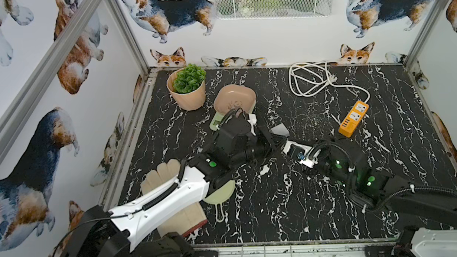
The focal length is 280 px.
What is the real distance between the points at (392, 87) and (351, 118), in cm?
28.6
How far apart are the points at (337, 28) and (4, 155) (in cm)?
106.5
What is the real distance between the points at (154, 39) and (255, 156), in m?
0.740
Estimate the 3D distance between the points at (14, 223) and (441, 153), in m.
1.213
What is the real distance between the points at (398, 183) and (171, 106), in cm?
85.8
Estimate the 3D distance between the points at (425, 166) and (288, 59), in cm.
67.6
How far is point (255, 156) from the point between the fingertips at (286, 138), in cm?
12.9
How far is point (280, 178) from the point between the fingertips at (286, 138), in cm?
20.6
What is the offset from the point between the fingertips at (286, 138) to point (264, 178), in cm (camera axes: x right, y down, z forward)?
-6.4, 15.5, 13.7
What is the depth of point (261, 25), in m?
1.118
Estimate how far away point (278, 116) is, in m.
1.076
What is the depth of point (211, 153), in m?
0.645
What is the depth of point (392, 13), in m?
1.089
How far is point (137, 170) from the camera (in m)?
0.939
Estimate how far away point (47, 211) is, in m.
0.693
